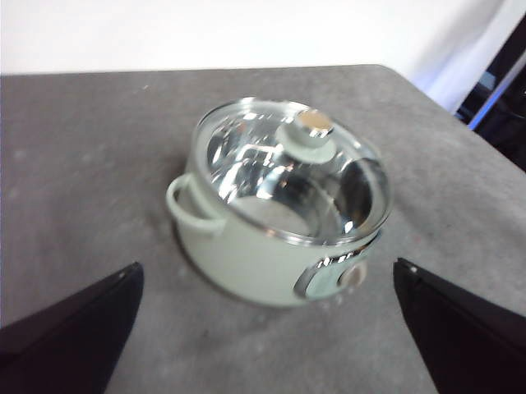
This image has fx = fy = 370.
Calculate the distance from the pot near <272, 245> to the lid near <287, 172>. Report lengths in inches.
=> 7.3 inches
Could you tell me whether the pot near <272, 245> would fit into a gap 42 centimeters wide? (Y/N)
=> Y
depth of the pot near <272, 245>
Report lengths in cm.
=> 35.5 centimeters
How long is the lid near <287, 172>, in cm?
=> 23.0 centimeters
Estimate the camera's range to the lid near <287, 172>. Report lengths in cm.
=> 52.1 centimeters
